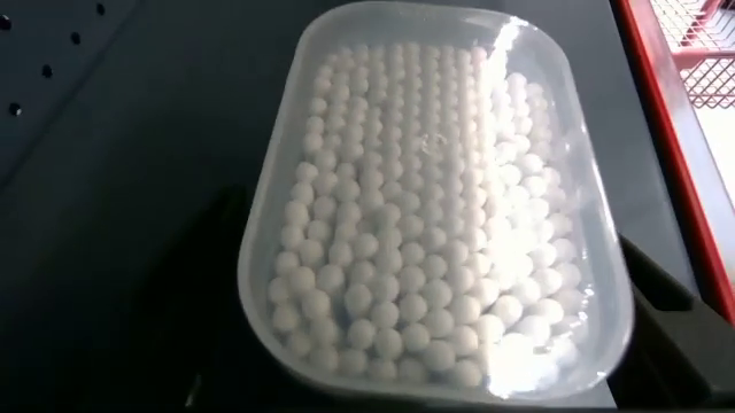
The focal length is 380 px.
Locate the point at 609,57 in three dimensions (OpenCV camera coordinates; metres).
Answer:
(0.131, -0.083, 0.205)

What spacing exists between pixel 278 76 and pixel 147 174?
0.081 metres

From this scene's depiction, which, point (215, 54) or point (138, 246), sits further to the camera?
point (215, 54)

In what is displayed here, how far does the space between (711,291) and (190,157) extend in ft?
0.733

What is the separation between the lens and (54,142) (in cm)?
17.4

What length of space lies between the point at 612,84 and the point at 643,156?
0.149ft

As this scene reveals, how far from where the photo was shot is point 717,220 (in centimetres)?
16.1

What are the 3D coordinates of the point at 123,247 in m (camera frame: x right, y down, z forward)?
(-0.098, 0.014, 0.153)

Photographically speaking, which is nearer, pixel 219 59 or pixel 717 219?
pixel 717 219

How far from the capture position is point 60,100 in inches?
7.18

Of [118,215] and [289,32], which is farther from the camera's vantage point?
[289,32]

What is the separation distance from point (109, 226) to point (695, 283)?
0.235m

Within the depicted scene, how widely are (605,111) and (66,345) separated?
9.90 inches

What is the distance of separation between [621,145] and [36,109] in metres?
0.271

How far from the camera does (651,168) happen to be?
0.567 ft

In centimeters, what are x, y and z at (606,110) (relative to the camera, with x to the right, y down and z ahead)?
(11.9, -5.0, 18.8)

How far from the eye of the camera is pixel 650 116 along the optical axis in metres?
0.190

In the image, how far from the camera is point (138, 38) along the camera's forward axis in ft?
0.693

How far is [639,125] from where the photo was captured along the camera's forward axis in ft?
0.604

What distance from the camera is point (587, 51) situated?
207mm

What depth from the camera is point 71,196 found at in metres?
0.162
